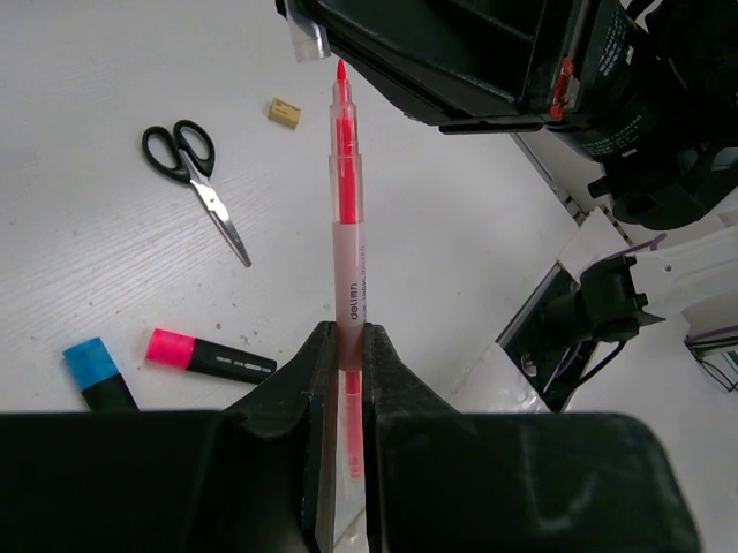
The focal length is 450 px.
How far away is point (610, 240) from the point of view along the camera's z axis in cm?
76.1

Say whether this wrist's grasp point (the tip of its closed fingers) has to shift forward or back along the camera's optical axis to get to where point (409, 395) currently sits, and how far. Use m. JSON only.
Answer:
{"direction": "back", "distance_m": 0.064}

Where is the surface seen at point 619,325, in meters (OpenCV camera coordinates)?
(0.272, 0.047, 0.493)

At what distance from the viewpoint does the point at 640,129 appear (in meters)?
0.220

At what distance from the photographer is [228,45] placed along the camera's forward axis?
1.661ft

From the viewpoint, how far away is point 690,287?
0.434m

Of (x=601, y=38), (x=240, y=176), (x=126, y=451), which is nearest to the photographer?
(x=126, y=451)

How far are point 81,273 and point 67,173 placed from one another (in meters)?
0.091

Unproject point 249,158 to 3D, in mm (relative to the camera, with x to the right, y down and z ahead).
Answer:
(-128, -130, 468)

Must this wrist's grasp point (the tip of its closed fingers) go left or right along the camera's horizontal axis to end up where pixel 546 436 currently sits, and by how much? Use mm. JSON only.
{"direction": "right", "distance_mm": 19}

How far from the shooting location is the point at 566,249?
69.1 cm

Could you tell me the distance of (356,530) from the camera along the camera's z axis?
387mm

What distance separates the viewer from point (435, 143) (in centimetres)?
62.7

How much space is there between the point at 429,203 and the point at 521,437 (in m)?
0.560

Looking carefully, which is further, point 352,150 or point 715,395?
point 715,395

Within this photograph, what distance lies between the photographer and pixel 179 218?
40.9 centimetres

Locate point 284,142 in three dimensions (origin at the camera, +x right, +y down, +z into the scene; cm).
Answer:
(-9.7, -15.6, 49.8)

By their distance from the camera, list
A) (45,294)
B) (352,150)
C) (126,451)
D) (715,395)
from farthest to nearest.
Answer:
(715,395)
(45,294)
(352,150)
(126,451)

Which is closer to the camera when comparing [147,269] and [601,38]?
[601,38]

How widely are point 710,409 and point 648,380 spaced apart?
16.4 cm

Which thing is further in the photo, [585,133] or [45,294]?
[45,294]

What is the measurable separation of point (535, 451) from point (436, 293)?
0.502 m

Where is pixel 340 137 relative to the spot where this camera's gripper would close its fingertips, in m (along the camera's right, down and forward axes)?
(-0.003, -0.058, -0.021)

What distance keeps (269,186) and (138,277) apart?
0.527 feet

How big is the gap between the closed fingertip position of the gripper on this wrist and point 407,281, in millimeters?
369

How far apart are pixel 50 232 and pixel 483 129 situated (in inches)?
13.61

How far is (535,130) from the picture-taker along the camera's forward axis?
0.169 m
